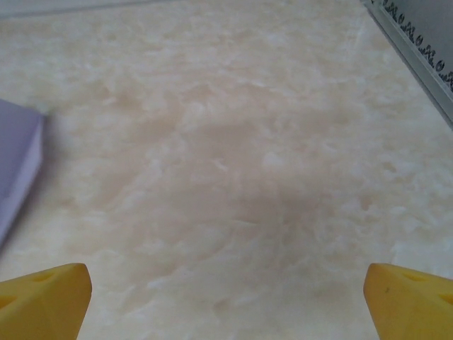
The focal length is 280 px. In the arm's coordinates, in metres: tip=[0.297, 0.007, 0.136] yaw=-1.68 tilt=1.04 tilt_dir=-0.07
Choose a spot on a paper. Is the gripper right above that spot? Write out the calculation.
Paper: at (21, 123)
Where the gripper would land: (238, 321)
Error right in the image ≈ -0.227 m
Error up in the image ≈ 0.187 m
Image right, in the arm's axes = (cos(yaw), sin(yaw)) = (cos(-1.68), sin(-1.68)) = (-0.109, -0.994)
Image up, in the arm's axes = (-sin(yaw), cos(yaw)) = (0.994, -0.109)
Move = error right × image right + error up × image up = -0.227 × (-0.109, -0.994) + 0.187 × (0.994, -0.109) = (0.211, 0.205) m
Goal = tip + move = (0.297, 0.007) + (0.211, 0.205) = (0.508, 0.212) m
Distance to move = √(0.211² + 0.205²) = 0.294 m
Lined up (within 0.02 m)? 0.294 ≥ 0.02, so no
